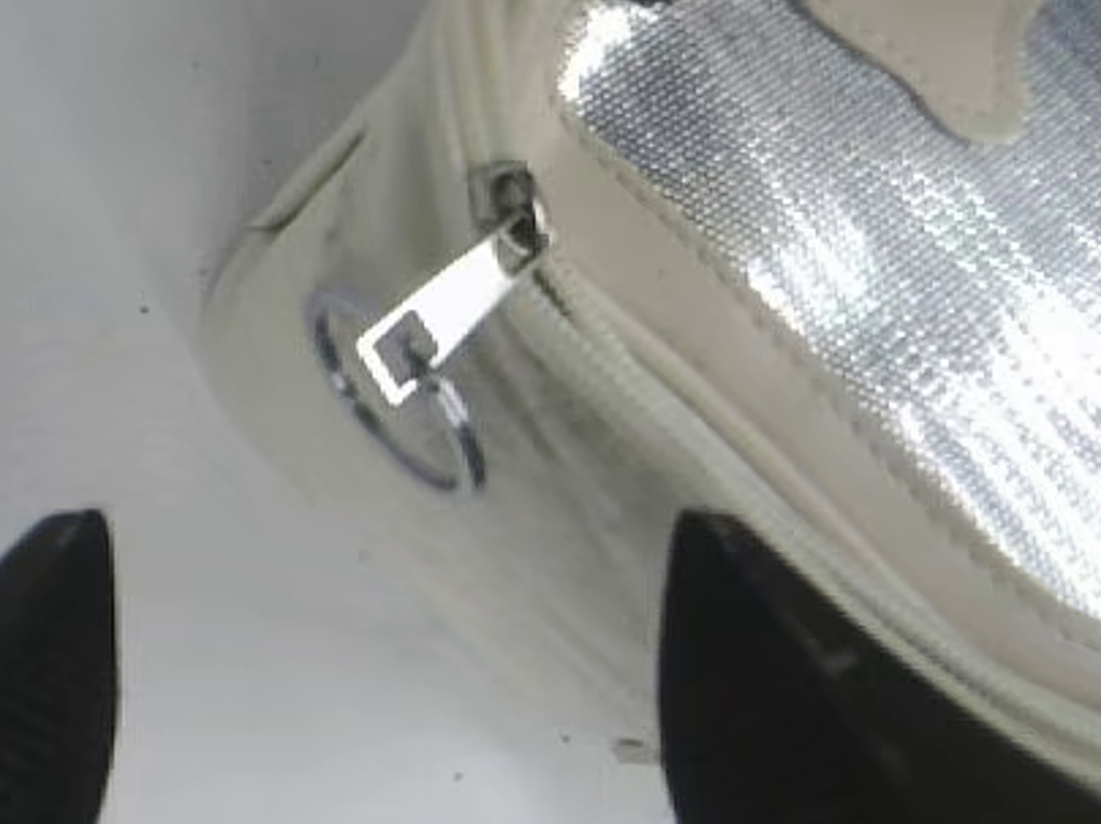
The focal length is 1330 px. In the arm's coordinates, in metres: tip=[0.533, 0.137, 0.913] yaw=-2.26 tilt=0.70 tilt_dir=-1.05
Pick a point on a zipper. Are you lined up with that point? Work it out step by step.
Zipper: pixel (441, 333)
Spot straight below the gripper: (156, 632)
Offset right in the picture: about 0.013 m
Offset up in the picture: about 0.033 m
Picture right, in the arm's axes = (cos(yaw), sin(yaw)) = (cos(-2.26), sin(-2.26)) = (-0.636, -0.772)
Picture up, in the arm's axes = (-sin(yaw), cos(yaw)) = (0.772, -0.636)
Move = offset right * picture right + offset up * picture up = 0.013 * (-0.636, -0.772) + 0.033 * (0.772, -0.636) = (0.017, -0.031) m
Goal = tip + move = (0.533, 0.137) + (0.017, -0.031) = (0.550, 0.106) m
Distance to move = sqrt(0.017^2 + (-0.031)^2) = 0.035 m
Lined up (within 0.02 m)? 0.035 >= 0.02, so no
